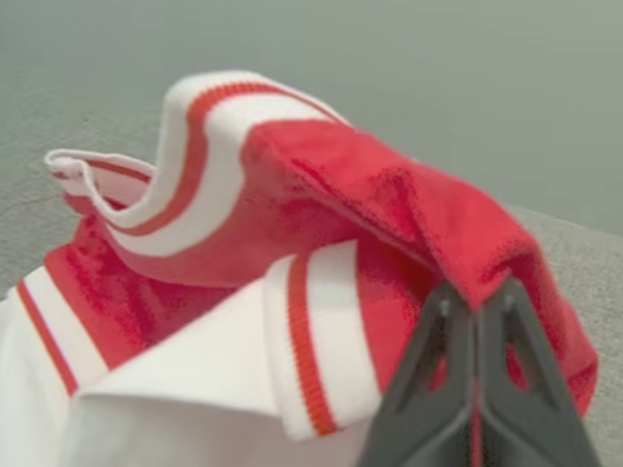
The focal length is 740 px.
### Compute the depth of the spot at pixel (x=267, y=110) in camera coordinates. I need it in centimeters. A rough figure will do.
Approximately 12 cm.

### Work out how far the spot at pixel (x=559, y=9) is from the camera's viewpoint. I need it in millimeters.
It's roughly 585 mm from the lens.

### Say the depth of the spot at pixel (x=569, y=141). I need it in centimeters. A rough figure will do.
Close to 65 cm.

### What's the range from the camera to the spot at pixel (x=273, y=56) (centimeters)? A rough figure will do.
80 cm from the camera.

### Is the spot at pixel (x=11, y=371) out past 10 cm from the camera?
yep

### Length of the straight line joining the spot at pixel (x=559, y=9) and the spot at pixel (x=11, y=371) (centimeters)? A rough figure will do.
About 50 cm.

